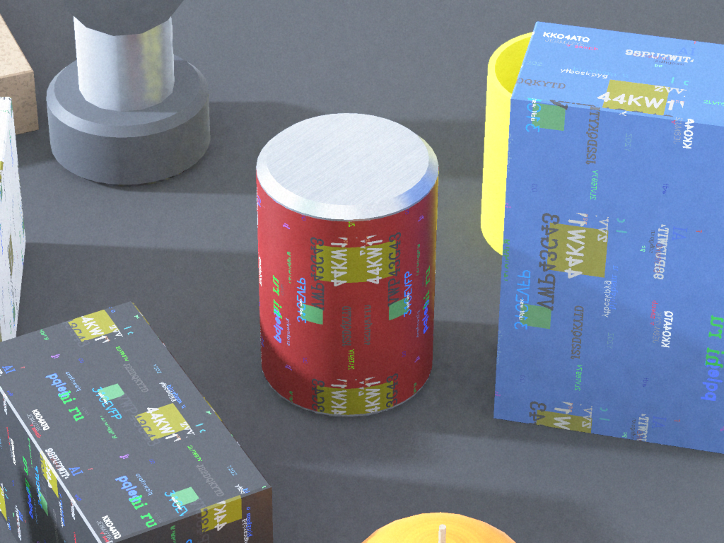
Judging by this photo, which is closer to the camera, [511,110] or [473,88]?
[511,110]

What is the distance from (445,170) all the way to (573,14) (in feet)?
0.538

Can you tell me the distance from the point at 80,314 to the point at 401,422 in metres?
0.160

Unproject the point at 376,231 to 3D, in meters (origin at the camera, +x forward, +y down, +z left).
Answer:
(0.930, -0.016, -0.006)

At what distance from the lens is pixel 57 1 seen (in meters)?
1.263

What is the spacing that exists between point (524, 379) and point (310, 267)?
104mm

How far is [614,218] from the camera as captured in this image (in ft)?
3.005

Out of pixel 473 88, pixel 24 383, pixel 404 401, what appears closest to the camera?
pixel 24 383

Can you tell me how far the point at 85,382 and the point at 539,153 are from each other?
0.638 ft

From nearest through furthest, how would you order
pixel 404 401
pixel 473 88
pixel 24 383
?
pixel 24 383
pixel 404 401
pixel 473 88

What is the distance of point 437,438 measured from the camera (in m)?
0.981

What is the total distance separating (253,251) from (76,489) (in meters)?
0.267

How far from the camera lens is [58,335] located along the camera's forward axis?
0.907 metres

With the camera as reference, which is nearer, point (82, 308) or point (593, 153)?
point (593, 153)

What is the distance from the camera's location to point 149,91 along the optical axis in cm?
111.2

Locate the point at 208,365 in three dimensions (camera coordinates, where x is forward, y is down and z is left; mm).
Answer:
(1018, 41, 66)

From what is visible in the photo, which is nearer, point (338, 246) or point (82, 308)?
point (338, 246)

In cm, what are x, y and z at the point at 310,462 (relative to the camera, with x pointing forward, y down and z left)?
(96.8, 7.9, 2.1)

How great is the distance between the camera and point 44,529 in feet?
2.896

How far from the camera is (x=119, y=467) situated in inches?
33.35

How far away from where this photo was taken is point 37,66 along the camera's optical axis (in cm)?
121.0

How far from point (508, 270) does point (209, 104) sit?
288mm

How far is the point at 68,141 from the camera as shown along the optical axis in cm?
111.6
